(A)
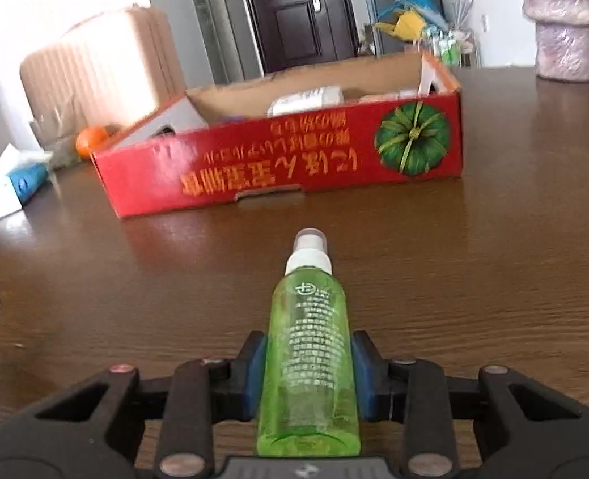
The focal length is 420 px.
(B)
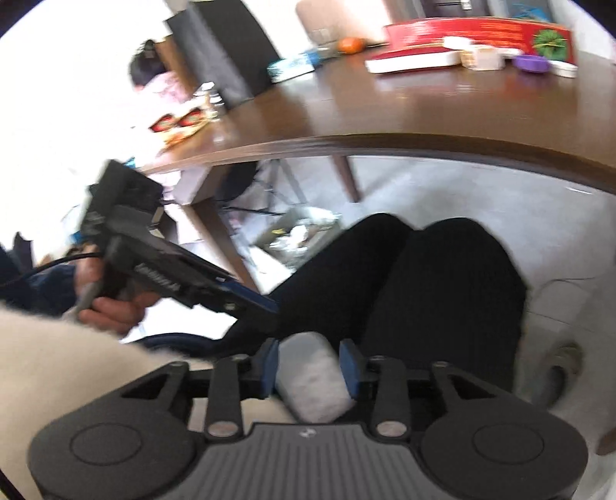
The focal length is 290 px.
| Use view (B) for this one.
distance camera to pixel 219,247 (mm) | 807 |
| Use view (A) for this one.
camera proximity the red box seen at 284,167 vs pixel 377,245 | pixel 377,245 |
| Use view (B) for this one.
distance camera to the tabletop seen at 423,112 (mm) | 213 |
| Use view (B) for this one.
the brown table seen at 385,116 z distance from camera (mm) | 232 |
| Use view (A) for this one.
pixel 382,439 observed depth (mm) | 141 |
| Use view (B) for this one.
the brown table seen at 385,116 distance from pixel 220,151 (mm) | 232 |
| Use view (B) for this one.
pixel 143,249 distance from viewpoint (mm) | 174 |
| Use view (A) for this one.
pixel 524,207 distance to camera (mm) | 259 |
